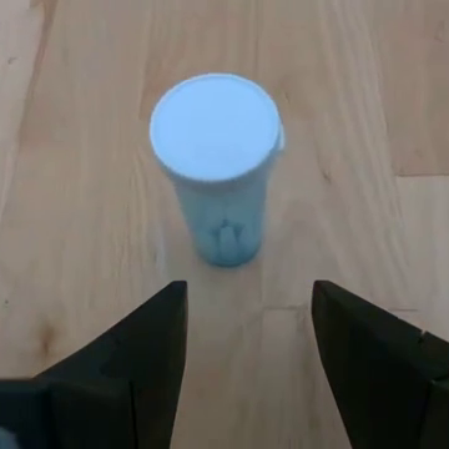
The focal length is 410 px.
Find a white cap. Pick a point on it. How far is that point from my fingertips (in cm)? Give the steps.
Where the fingertips would meet: at (249, 295), depth ≈ 10.9 cm
White cap: at (215, 122), depth ≈ 8.0 cm
Forward = object depth - fingertip depth = 8.0 - 10.9 = -2.9 cm
Right of the fingertips ≈ -1.0 cm
Down from the fingertips ≈ -3.9 cm
Distance = √(forward² + right² + down²) = √((-2.9)² + (-1.0)² + (-3.9)²) = 5.0 cm
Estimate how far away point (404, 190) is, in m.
0.14
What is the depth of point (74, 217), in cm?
14.3
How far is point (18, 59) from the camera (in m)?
0.18
